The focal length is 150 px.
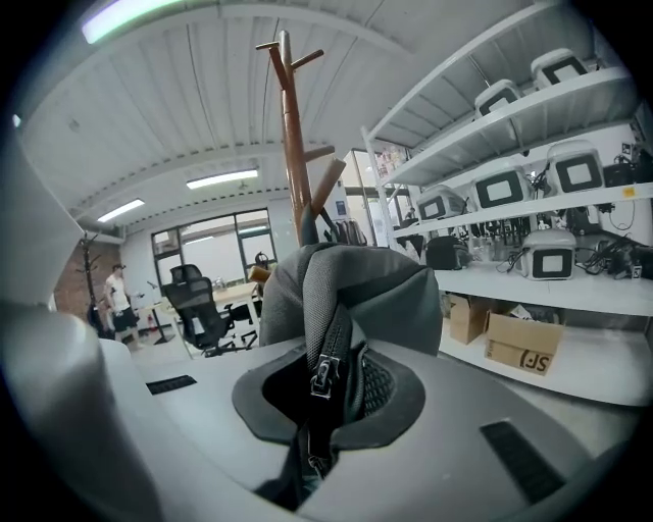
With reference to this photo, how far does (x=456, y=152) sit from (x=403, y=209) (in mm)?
5638

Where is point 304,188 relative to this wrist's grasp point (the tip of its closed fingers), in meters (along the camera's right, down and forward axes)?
(-0.034, -0.159, 0.103)

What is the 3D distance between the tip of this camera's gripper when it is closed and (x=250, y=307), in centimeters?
162.4

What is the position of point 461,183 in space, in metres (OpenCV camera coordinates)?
(1.039, -0.628, 0.946)

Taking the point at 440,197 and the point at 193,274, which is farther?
the point at 193,274

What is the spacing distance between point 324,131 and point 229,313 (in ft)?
9.49

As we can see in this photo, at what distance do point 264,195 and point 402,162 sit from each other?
3741 millimetres

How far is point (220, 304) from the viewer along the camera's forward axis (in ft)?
4.29

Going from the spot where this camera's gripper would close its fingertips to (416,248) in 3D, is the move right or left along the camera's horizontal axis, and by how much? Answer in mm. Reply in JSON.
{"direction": "right", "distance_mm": 821}

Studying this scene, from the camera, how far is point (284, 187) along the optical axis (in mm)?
3750

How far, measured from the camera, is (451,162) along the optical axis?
0.78 meters

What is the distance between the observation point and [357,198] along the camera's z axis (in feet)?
16.46

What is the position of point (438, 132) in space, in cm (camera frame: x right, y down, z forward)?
(94.0, -114.9, 96.6)

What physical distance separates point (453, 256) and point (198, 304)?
2175 millimetres

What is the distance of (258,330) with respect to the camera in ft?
4.76

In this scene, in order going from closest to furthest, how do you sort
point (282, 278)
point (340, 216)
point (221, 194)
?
point (282, 278)
point (221, 194)
point (340, 216)

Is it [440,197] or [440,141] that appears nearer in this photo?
[440,141]

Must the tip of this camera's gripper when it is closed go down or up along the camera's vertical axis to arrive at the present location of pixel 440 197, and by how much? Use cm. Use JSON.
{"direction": "up", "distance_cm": 47.8}

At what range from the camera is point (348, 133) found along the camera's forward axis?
2.10 meters

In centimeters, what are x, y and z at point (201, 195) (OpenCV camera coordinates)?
(-303.2, -152.1, 277.1)

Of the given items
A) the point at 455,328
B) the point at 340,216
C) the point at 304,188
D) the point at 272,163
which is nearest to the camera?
the point at 304,188

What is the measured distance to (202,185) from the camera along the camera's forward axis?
74.51 inches

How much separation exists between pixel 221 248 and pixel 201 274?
292.3cm

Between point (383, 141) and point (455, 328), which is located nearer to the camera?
point (455, 328)

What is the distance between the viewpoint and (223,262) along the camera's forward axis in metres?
3.55

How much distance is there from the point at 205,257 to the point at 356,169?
18.159ft

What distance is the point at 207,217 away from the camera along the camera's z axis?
322.8cm
